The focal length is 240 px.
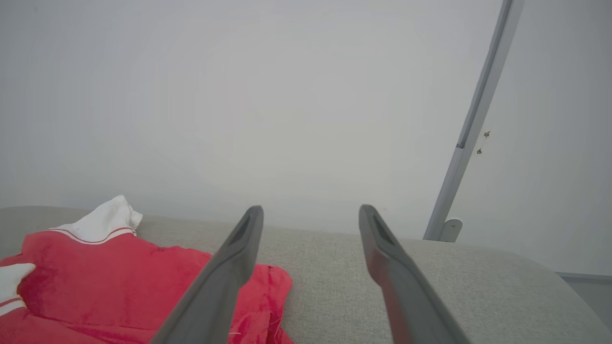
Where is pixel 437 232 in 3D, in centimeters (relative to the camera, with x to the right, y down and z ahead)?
(35.4, 16.8, 63.1)

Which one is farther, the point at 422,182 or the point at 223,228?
the point at 422,182

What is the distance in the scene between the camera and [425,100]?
0.43m

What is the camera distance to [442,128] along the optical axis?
0.45 metres

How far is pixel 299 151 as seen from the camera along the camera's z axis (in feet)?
1.62

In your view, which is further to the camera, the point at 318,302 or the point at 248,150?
the point at 248,150

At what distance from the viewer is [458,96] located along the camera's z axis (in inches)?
16.52

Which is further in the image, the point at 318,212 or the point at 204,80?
the point at 318,212

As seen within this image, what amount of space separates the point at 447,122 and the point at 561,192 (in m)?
0.41

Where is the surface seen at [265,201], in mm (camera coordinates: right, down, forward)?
(-95, 73, 559)

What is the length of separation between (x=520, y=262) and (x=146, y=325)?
0.53m

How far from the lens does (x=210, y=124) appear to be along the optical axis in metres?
0.48

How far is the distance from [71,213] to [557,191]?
107.0 cm

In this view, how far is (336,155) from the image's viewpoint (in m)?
0.49

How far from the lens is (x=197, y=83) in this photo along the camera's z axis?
0.44 meters

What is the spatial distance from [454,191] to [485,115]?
0.19 meters

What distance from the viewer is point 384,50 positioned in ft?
1.29
